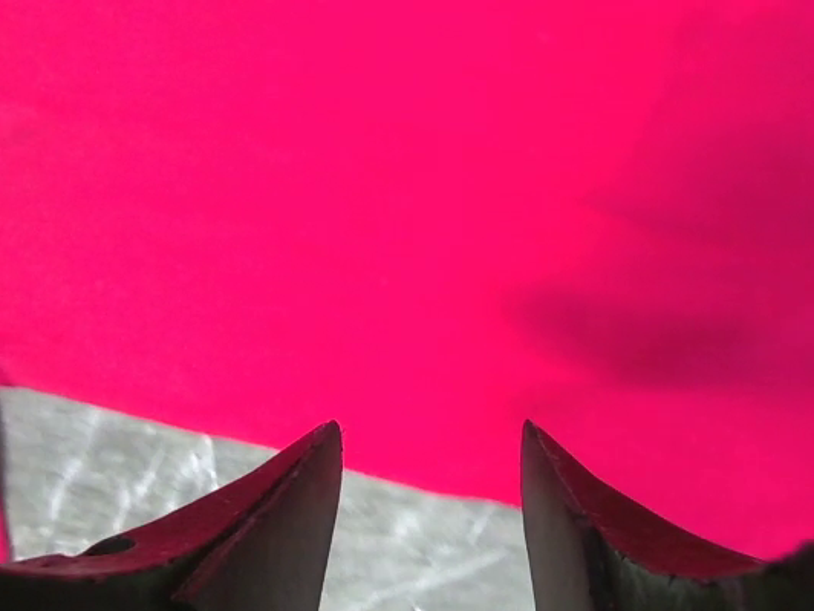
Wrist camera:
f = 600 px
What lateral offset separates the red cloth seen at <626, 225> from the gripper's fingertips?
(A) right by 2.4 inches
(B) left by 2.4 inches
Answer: (A) right by 2.4 inches
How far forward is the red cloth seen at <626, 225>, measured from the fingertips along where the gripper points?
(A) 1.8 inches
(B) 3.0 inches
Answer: (B) 3.0 inches
